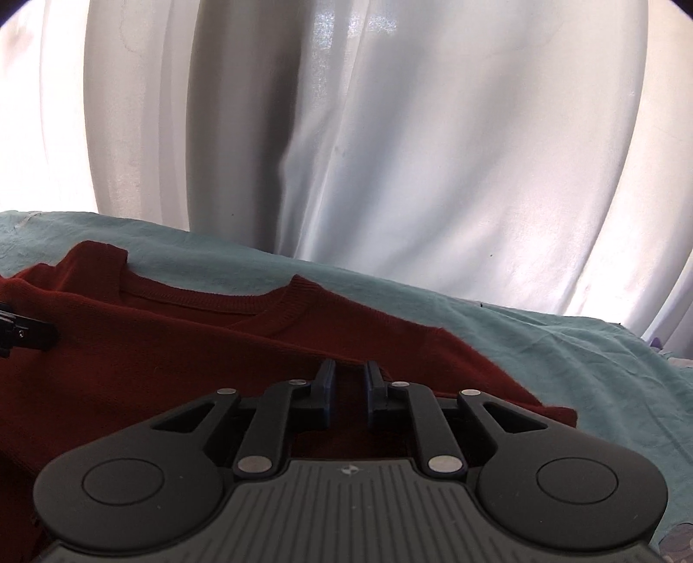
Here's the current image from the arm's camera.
Which is further off, point x=584, y=222 or point x=529, y=333?
point x=584, y=222
Which is further off, point x=480, y=412 or point x=335, y=186?
point x=335, y=186
Which is further off, point x=113, y=234 or point x=157, y=299?
point x=113, y=234
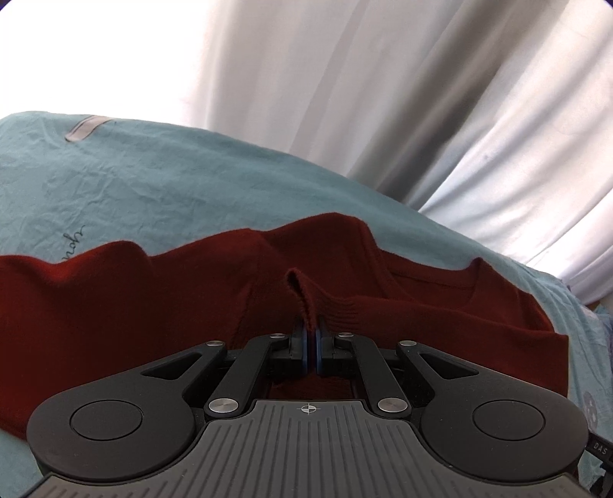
Which is further off, point x=288, y=446 or point x=302, y=53?
point x=302, y=53
Which is further off, point x=169, y=109 or point x=356, y=244?
point x=169, y=109
Which is further off, point x=426, y=368 or point x=544, y=316?
point x=544, y=316
